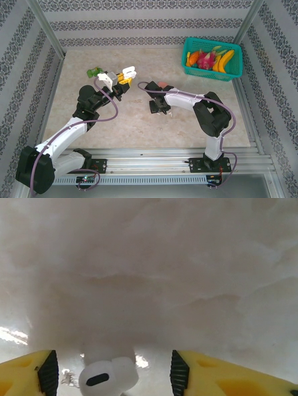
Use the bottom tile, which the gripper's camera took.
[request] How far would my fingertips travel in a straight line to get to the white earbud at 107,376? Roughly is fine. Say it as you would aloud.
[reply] Six millimetres
